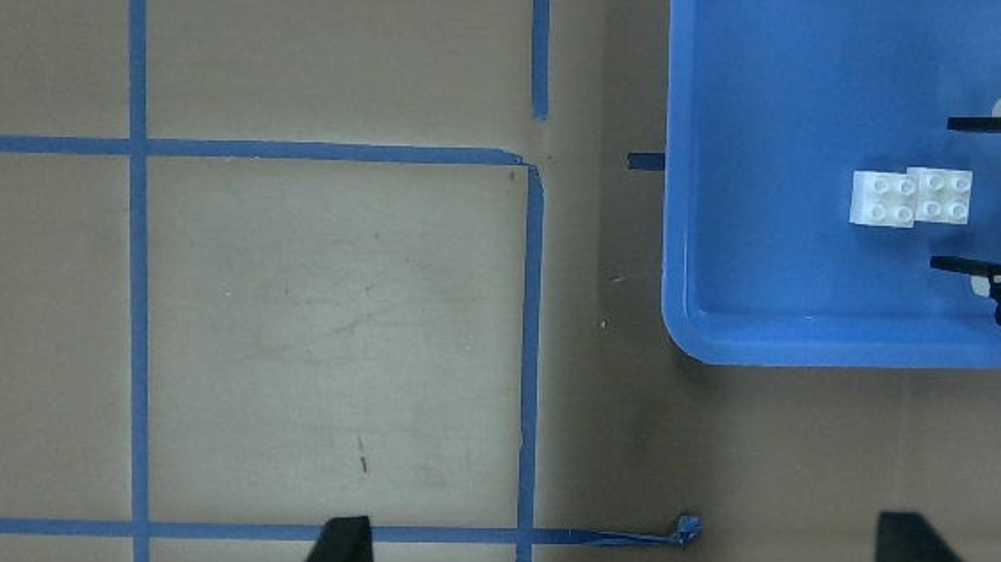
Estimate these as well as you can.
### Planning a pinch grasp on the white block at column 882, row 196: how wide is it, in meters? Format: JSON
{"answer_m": 0.036}

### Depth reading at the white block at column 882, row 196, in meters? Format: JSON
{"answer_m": 0.494}

